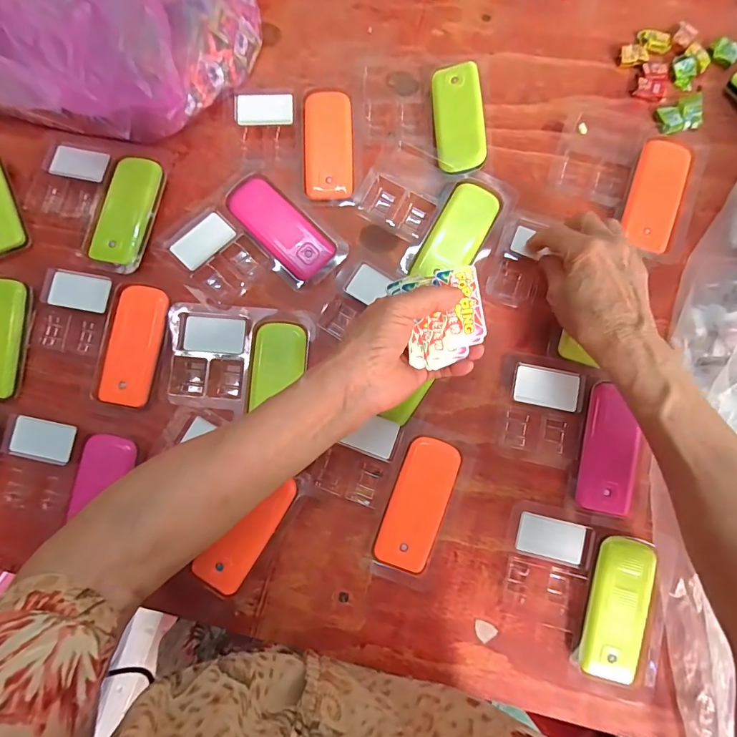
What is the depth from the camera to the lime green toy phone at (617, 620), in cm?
32.2
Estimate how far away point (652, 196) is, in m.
0.37
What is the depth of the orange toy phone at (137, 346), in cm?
35.6
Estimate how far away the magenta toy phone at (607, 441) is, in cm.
33.9
